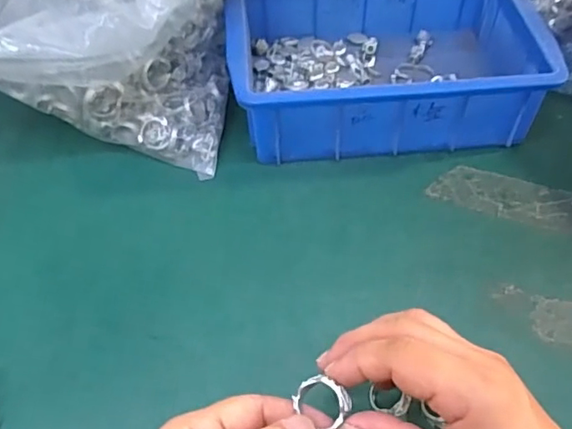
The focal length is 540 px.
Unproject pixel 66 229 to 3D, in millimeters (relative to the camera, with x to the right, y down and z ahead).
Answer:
(-160, 11, 406)

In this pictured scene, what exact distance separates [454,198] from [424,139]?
0.06 meters

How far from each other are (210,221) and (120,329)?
9.8 centimetres

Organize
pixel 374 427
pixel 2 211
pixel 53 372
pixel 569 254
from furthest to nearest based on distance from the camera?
pixel 2 211 > pixel 569 254 > pixel 53 372 > pixel 374 427

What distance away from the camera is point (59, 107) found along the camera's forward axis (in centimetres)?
43.5

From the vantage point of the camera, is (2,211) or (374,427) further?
(2,211)

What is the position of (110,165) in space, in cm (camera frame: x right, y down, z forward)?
(-14.0, -3.8, 44.7)

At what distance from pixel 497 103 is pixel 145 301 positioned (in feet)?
0.95

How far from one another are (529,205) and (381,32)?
230mm

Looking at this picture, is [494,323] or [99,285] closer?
[494,323]

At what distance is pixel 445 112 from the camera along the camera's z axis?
40.7 centimetres

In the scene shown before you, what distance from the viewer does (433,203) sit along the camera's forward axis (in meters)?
0.40

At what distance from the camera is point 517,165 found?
428 millimetres

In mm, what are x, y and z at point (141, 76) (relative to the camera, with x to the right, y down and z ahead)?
(-105, -100, 411)

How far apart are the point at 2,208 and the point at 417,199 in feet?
1.02

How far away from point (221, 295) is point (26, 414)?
5.17 inches

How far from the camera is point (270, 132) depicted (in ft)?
1.34

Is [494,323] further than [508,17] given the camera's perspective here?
No

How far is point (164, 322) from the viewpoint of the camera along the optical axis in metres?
0.35

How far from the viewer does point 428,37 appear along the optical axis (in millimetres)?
517

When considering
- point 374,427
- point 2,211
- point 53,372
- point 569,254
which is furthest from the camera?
point 2,211

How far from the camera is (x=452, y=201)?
405mm

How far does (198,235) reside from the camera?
1.280 feet
